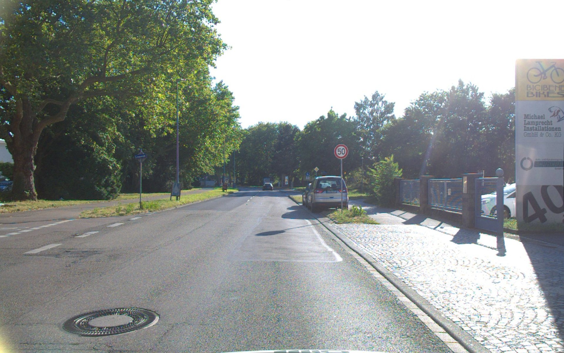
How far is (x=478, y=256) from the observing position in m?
8.98

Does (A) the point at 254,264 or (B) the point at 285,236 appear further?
(B) the point at 285,236

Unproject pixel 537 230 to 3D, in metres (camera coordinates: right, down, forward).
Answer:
(7.03, 1.52, 13.31)

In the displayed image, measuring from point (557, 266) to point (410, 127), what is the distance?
46.9m

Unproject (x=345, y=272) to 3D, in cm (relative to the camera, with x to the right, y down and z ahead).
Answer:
(96, 154, 774)

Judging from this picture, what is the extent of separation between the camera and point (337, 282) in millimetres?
7130

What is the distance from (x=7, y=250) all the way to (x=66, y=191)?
25.4 m

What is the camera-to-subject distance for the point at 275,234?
43.0 ft

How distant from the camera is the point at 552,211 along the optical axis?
14780 millimetres

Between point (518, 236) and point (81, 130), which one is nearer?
point (518, 236)

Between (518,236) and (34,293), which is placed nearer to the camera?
(34,293)

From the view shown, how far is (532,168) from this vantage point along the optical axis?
14803 mm

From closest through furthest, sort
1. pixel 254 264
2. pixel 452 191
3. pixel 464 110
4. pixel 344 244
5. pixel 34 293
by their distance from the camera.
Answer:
pixel 34 293 → pixel 254 264 → pixel 344 244 → pixel 452 191 → pixel 464 110

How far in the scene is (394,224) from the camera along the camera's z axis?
608 inches

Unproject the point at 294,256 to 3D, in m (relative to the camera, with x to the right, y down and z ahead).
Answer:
(0.15, 1.55, 9.36)

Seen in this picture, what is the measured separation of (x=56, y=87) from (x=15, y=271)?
2813cm

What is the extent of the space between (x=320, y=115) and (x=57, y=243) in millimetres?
69844

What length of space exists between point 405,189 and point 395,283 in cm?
1768

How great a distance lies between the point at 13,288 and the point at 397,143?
4865 cm

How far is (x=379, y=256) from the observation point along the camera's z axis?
9.31 meters

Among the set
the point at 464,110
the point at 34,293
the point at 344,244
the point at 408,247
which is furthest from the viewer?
the point at 464,110

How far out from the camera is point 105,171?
118 feet

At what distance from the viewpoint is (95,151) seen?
3604 cm
